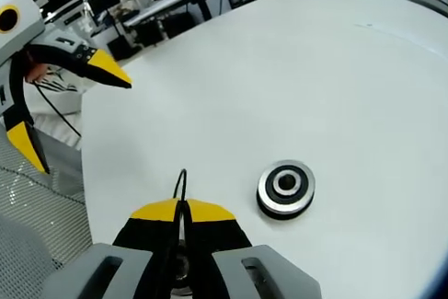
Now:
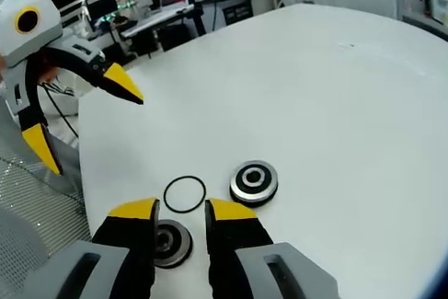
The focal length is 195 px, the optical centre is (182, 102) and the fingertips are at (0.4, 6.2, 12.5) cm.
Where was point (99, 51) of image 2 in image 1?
[83, 41]
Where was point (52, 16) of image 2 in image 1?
[32, 12]
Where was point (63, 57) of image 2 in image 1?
[47, 52]
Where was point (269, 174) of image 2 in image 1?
[305, 178]
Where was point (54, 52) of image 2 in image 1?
[38, 49]
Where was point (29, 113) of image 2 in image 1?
[14, 112]
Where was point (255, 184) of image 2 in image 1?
[289, 192]
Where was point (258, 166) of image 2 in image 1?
[292, 167]
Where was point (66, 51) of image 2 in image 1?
[50, 46]
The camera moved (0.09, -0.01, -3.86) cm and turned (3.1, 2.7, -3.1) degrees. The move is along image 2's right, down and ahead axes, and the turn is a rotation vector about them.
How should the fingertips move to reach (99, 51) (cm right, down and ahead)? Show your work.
Match in image 1: (83, 41)
Lens distortion: too large to triangulate
Depth by eye ≈ 19.0 cm
Right of the camera ≈ -8.8 cm
Down from the camera ≈ -5.4 cm
From the fingertips = (right, down, depth) − fingertips = (-8.8, -5.4, 19.0) − (0.4, 6.2, 12.5) = (-9.2, -11.6, 6.5) cm
Would the fingertips close on that exact spot? no
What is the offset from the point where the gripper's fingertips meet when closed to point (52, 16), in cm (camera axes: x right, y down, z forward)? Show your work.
Match in image 1: (32, 12)
Lens distortion: too large to triangulate
Depth by eye ≈ 15.4 cm
Right of the camera ≈ -13.3 cm
Down from the camera ≈ -8.9 cm
From the fingertips = (right, down, depth) − fingertips = (-13.3, -8.9, 15.4) − (0.4, 6.2, 12.5) = (-13.7, -15.1, 2.9) cm
Would the fingertips close on that exact spot? no
